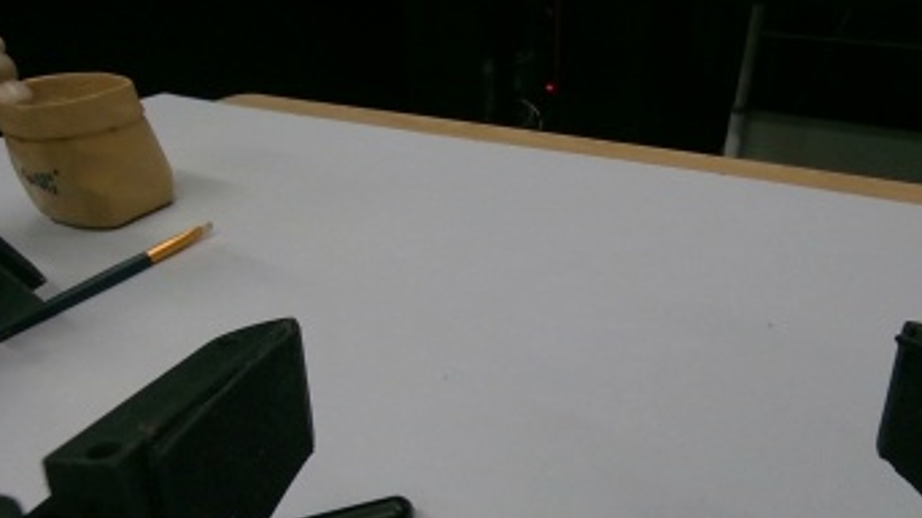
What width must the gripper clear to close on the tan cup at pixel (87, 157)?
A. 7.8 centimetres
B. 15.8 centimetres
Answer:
A.
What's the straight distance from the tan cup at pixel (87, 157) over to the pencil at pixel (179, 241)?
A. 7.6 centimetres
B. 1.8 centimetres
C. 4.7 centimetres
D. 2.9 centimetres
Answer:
A.
